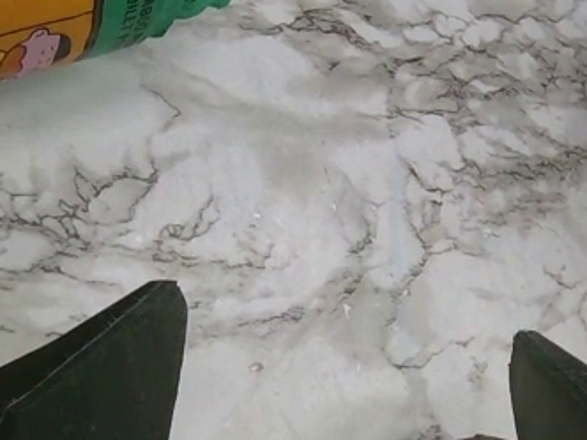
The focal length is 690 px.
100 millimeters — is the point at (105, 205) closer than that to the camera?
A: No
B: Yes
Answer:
A
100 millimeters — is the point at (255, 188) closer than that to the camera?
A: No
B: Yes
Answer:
A
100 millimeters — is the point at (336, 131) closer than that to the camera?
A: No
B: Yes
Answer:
A
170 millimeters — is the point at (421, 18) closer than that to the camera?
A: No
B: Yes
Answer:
A
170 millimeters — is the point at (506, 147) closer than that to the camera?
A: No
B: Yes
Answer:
A
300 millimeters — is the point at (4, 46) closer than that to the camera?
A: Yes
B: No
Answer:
A
